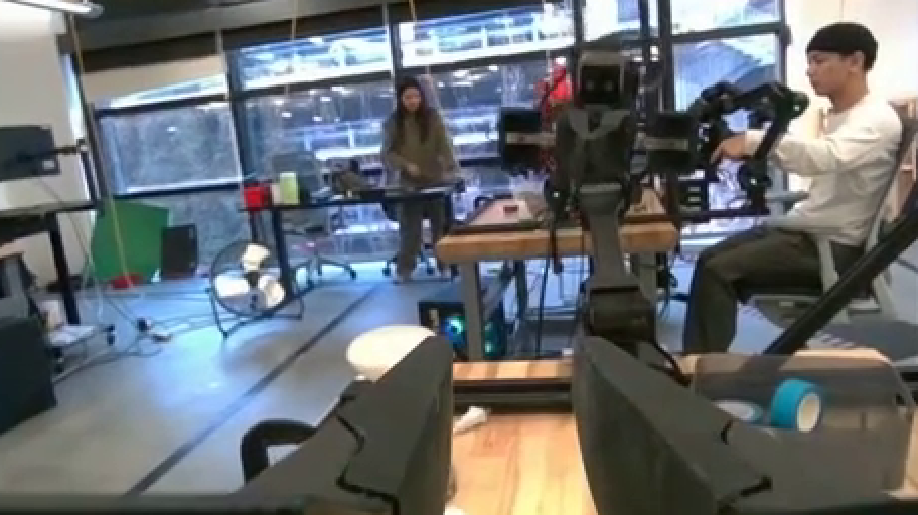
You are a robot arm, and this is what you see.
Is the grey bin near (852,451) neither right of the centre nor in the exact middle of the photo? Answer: no
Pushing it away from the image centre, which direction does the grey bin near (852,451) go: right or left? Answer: right
